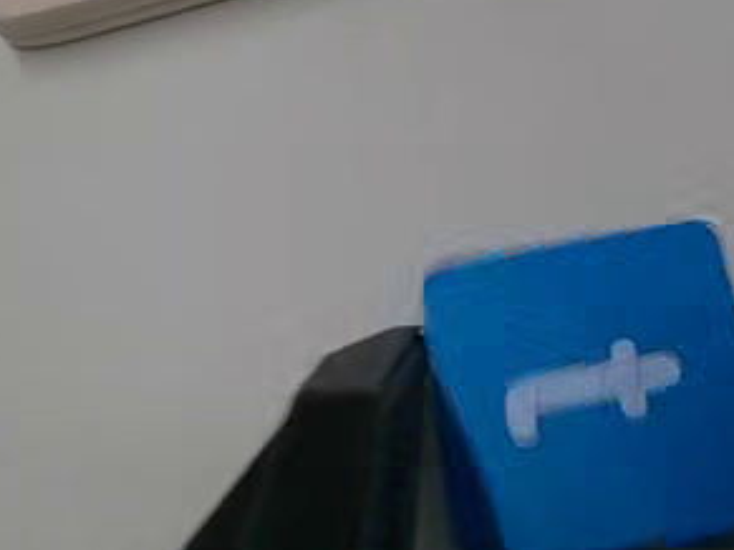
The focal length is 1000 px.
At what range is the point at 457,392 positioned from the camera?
0.10m

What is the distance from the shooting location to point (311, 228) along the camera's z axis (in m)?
0.12

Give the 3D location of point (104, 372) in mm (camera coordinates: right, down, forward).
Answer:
(-31, 12, 125)

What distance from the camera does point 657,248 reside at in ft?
0.34

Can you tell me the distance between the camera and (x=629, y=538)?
0.10 metres

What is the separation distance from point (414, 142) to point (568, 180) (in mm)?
20

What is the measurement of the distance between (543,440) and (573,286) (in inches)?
0.63

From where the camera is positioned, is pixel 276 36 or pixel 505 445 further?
pixel 276 36

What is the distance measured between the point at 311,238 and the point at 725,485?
0.06 meters

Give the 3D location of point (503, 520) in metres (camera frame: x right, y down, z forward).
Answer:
(0.014, 0.025, 0.100)

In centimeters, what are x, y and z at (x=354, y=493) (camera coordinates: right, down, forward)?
(-0.1, 1.6, 7.4)

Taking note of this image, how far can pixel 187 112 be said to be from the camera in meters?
0.13

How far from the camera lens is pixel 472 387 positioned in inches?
3.98

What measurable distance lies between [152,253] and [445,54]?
0.147ft

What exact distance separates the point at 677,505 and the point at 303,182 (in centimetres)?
6.0

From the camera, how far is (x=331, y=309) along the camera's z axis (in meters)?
0.12

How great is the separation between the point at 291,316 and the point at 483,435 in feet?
0.10

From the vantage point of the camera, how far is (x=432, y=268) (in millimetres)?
117

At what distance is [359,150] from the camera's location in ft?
0.42

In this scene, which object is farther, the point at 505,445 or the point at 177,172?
the point at 177,172
